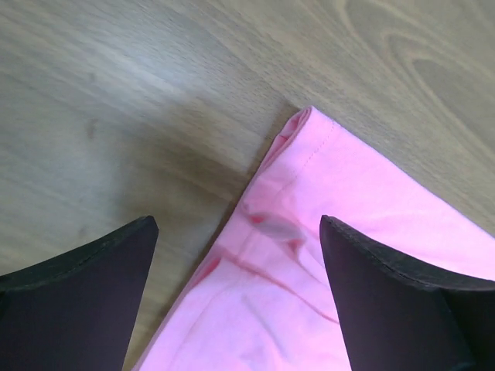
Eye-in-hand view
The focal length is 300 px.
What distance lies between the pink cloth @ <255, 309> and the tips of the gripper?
Close to 3.2 in.
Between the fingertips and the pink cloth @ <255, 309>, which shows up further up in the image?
The fingertips are further up in the image.
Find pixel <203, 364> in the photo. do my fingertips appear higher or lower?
In the photo, the fingertips appear higher than pixel <203, 364>.
